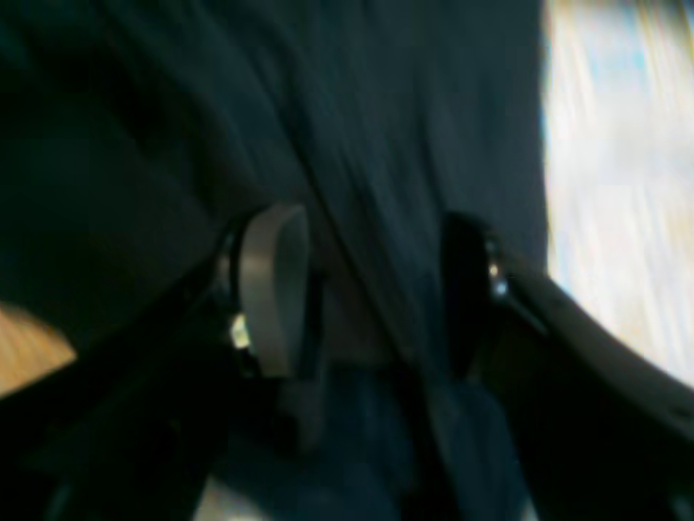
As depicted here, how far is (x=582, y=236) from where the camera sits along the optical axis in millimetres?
167

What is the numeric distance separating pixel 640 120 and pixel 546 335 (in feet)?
0.540

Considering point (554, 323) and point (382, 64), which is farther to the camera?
point (382, 64)

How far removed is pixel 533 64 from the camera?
17.6cm

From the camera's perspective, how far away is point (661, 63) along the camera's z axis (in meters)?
0.175

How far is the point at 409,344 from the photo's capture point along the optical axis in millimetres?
151

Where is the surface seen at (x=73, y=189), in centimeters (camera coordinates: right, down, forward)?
(-11.0, -2.9, 16.5)

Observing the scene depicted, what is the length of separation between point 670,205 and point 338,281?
0.150 m

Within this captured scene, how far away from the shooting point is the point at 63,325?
0.524ft

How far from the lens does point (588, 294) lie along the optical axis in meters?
0.164

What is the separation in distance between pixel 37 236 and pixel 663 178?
26.5 cm

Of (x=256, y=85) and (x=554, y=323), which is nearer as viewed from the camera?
(x=554, y=323)

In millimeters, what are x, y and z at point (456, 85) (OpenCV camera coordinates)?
(46, -74, 164)

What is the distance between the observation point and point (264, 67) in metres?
0.168

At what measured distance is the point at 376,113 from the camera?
16.3cm

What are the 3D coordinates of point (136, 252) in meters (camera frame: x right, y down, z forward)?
(-0.083, -0.003, 0.161)

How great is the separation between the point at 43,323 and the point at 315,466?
121mm

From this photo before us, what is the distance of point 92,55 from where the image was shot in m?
0.170

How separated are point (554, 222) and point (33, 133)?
8.74 inches
